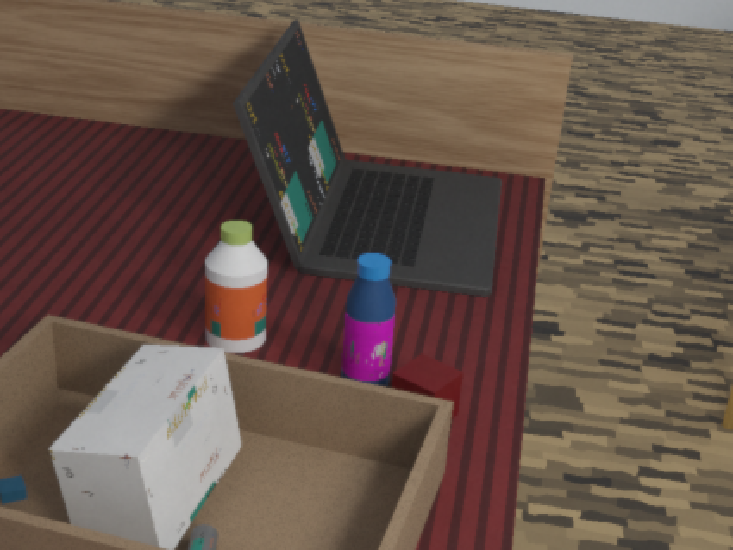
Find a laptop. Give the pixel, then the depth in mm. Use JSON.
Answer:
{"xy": [357, 195], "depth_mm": 1474}

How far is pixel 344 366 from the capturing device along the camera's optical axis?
1096 millimetres

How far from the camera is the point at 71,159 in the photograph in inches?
60.95

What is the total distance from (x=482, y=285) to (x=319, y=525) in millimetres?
444

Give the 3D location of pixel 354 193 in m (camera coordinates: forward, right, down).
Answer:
(1.478, -0.016, -0.104)

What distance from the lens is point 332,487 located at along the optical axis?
96.2 centimetres

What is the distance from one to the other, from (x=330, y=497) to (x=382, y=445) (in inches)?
2.75

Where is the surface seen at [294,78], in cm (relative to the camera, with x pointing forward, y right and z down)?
(142.5, -9.0, -24.3)

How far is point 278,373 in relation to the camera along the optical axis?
38.79 inches

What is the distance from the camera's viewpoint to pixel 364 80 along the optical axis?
5.193ft

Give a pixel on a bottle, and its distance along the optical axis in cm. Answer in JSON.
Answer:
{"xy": [369, 323], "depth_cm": 105.8}

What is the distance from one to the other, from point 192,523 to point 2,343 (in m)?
0.339

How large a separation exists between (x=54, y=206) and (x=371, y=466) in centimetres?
63.1

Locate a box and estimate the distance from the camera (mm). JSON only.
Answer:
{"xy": [150, 445], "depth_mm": 825}

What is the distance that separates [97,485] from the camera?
0.831 meters

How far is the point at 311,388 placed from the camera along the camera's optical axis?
3.225ft

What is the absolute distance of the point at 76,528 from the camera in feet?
2.591
